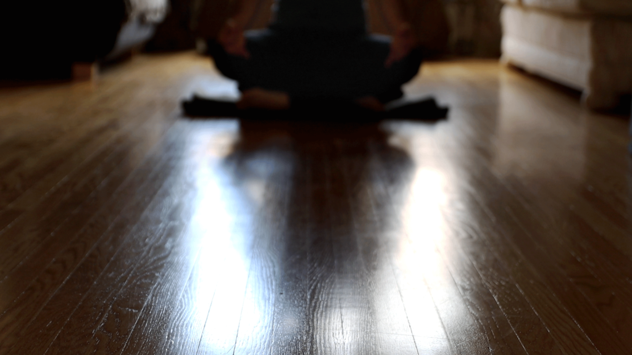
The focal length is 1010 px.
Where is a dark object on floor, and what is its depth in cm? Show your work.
Location: (316, 111)
Opposite edges: (182, 107), (447, 111)
Size in pixels = √((447 - 182)² + (111 - 107)²) = 265 px
Real size ≈ 89.0 cm
Distance from the camera = focal length · real size / size in pixels = 1010 · 89.0 / 265 = 339.2 cm
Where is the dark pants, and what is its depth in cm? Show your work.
Location: (319, 65)
Opposite edges: (209, 53), (418, 70)
Size in pixels = √((418 - 209)² + (70 - 53)²) = 210 px
Real size ≈ 69.6 cm
Distance from the camera = focal length · real size / size in pixels = 1010 · 69.6 / 210 = 334.7 cm
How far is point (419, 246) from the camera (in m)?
2.276
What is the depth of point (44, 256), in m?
2.213
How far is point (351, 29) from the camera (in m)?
3.369
